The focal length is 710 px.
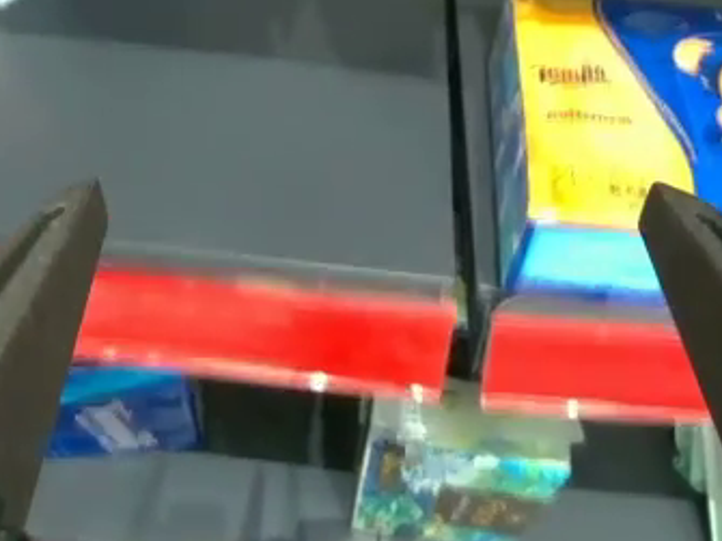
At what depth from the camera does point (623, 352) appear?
0.288m

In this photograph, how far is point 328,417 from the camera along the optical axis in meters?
0.698

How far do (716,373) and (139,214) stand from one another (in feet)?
0.776

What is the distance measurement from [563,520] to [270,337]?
1.564 ft

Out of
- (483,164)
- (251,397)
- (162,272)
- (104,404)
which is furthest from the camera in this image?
(251,397)

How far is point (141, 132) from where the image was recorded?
0.321 meters

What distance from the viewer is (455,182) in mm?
329

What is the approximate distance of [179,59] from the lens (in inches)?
14.00

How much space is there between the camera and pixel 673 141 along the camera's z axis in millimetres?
272

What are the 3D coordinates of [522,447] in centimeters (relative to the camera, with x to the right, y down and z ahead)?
(10.5, 11.6, 48.4)

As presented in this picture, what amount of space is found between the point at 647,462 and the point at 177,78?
22.98 inches

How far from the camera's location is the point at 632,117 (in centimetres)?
27.6

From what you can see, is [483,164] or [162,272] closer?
[162,272]

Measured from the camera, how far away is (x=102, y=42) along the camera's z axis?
1.177 feet

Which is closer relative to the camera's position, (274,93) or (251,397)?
(274,93)

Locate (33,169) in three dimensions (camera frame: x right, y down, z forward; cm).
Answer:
(-14.4, -4.4, 30.1)

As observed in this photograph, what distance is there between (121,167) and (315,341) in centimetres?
11.6

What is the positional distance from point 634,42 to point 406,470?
1.074 ft

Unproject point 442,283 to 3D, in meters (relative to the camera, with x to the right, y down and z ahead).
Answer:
(0.031, 0.005, 0.281)

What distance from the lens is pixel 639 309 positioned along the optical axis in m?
0.280

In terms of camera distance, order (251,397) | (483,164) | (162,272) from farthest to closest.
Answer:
(251,397) → (483,164) → (162,272)

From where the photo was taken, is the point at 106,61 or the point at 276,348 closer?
the point at 276,348

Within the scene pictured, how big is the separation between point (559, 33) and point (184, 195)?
175 mm
